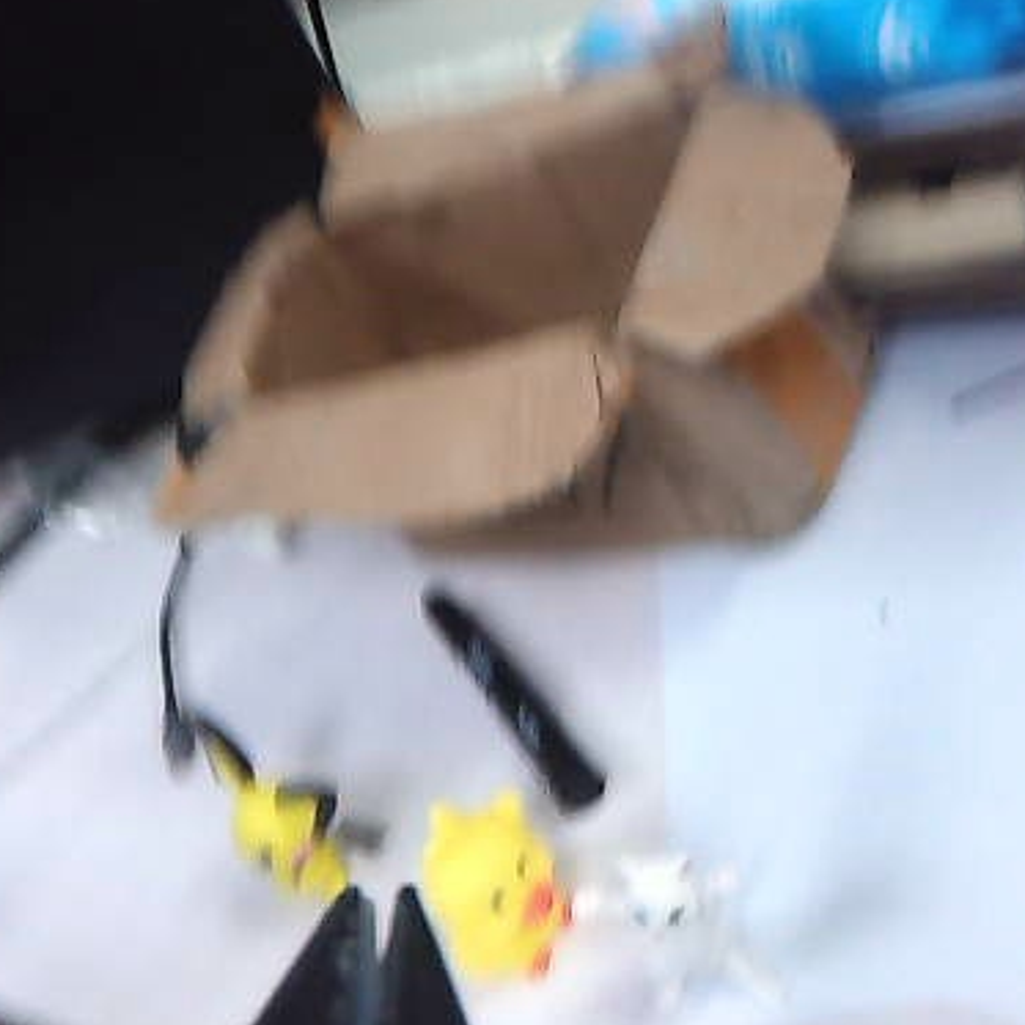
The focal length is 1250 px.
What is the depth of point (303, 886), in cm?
43.6
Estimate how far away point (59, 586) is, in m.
0.707
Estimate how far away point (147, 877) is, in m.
0.483
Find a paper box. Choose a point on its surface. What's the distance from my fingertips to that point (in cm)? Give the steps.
Where the fingertips would meet: pixel (388, 903), depth ≈ 9.6 cm
Paper box: pixel (594, 256), depth ≈ 50.2 cm
Ahead = object depth - fingertip depth = 50.2 - 9.6 = 40.6 cm
Right of the fingertips ≈ 4.5 cm
Down from the fingertips ≈ -10.1 cm
Total distance = sqrt(ahead^2 + right^2 + down^2) = sqrt(40.6^2 + 4.5^2 + (-10.1)^2) = 42.1 cm
